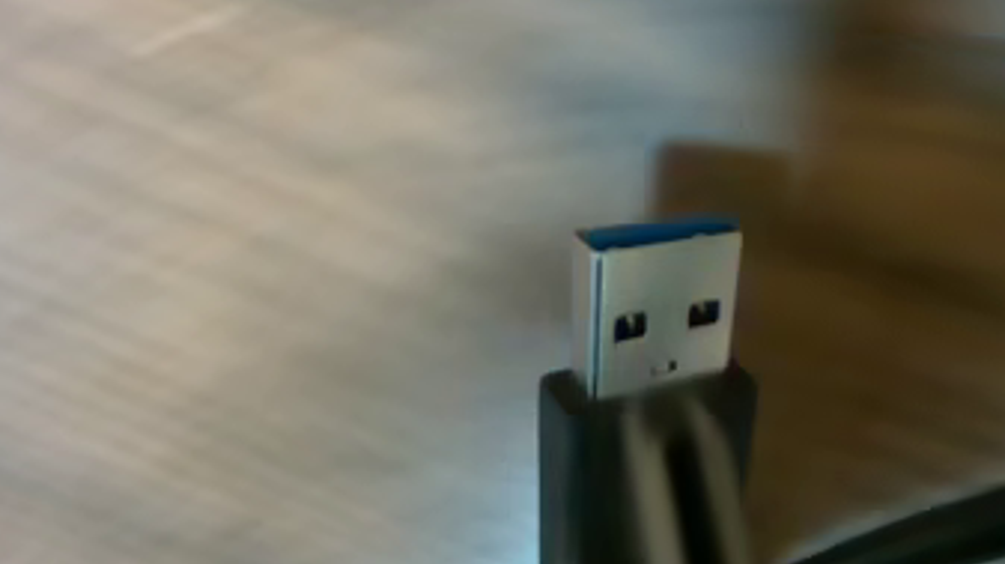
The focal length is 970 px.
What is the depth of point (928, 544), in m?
0.098
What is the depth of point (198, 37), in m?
0.093
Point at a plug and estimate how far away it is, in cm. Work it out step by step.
Position in the image: (657, 314)
Endpoints: (572, 306), (733, 310)
Apparent span = √((733 − 572)² + (310 − 306)²) = 161 px
Real span ≈ 1.4 cm
Depth = focal length × real span ÷ apparent span = 970 × 1.4 ÷ 161 = 8.4 cm
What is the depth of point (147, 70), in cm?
9.5
